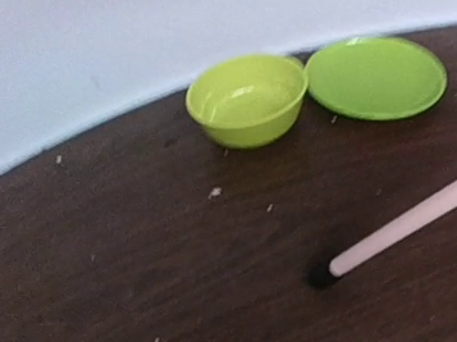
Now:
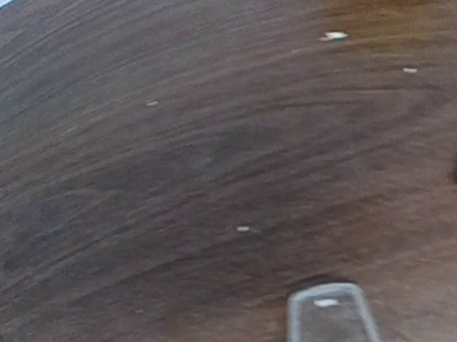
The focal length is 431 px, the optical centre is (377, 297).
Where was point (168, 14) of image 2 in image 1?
[101, 190]
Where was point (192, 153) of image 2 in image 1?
[121, 290]
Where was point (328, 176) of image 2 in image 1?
[213, 295]
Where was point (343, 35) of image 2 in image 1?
[221, 190]
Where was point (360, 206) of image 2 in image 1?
[237, 314]
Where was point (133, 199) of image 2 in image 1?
[82, 326]
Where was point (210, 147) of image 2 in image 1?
[133, 285]
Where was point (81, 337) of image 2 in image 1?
out of view
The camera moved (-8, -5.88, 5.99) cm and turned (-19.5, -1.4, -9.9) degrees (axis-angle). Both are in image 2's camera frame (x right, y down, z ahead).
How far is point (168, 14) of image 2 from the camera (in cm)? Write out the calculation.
Same point in image 1: (101, 190)
Lens distortion: too large to triangulate
Depth by eye ≈ 23.8 cm
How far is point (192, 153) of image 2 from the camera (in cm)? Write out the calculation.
Same point in image 1: (121, 290)
Lens distortion: too large to triangulate
Depth by eye ≈ 23.3 cm
